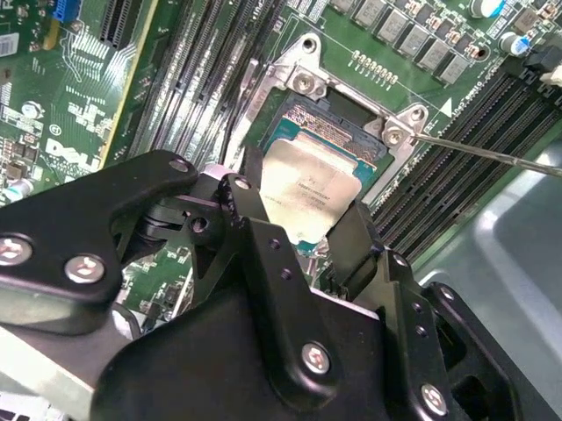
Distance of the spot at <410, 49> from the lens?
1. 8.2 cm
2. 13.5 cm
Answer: 2
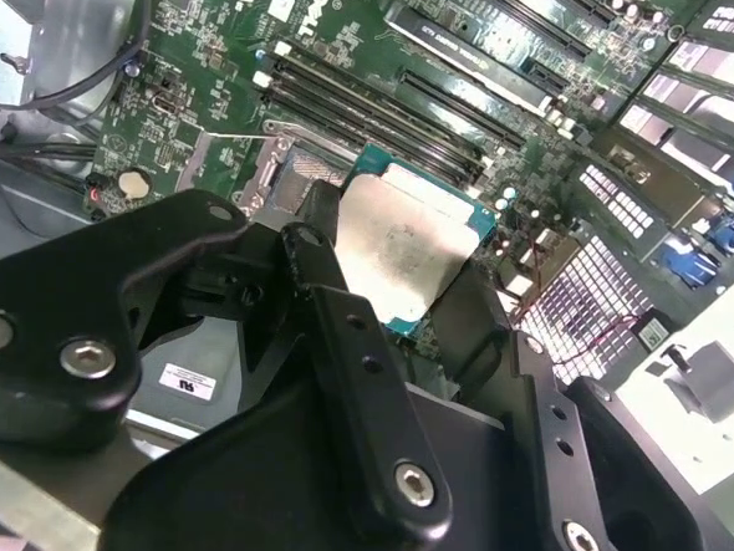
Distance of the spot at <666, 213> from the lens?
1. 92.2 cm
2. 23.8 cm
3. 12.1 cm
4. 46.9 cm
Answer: 2
